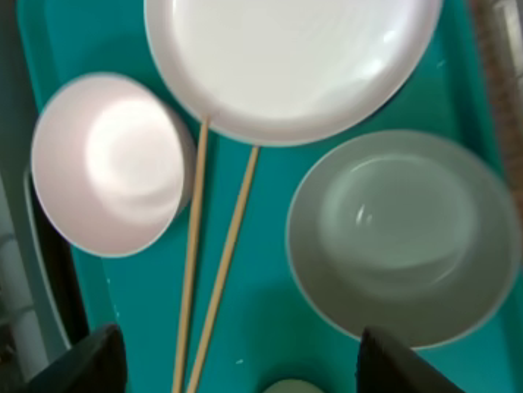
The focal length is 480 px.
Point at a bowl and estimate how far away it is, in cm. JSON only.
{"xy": [405, 238], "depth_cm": 29.8}
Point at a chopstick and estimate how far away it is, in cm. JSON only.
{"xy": [254, 153], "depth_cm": 32.4}
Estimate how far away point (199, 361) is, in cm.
35.1
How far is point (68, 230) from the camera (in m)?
0.33
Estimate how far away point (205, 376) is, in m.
0.36
